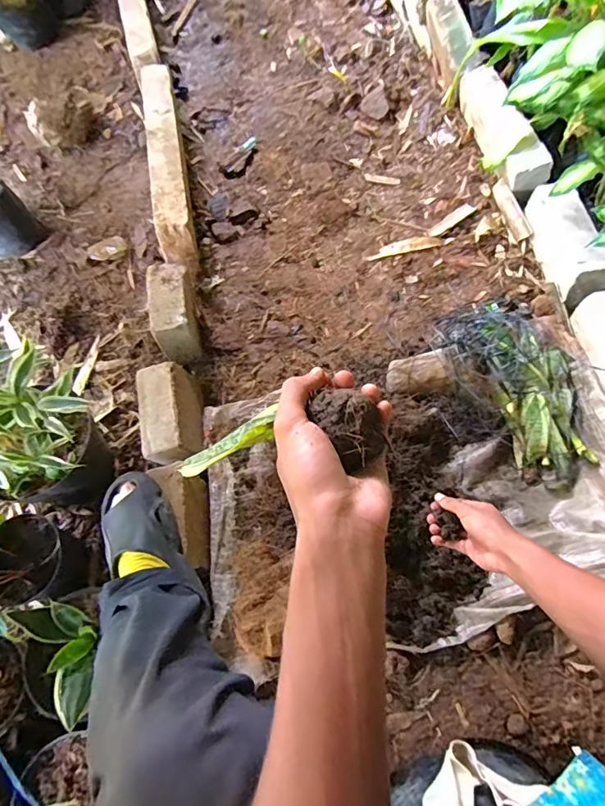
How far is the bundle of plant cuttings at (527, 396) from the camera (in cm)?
94.0
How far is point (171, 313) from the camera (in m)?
0.985
